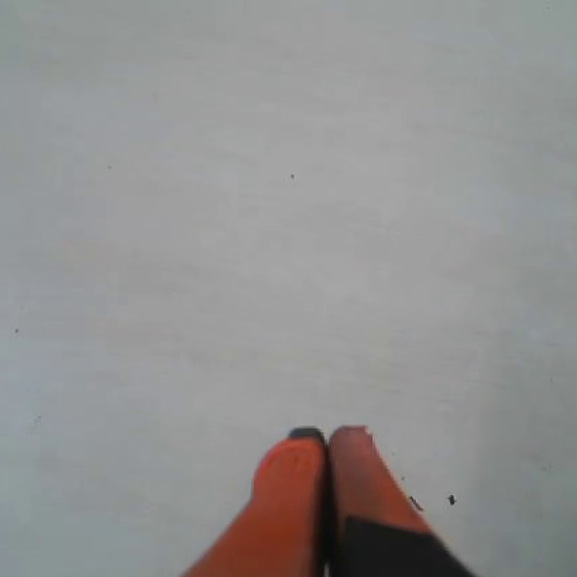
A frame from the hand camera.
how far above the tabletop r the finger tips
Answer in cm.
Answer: 18.8
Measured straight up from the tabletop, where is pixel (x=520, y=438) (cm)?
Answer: 0.0
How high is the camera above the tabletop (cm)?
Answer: 30.9
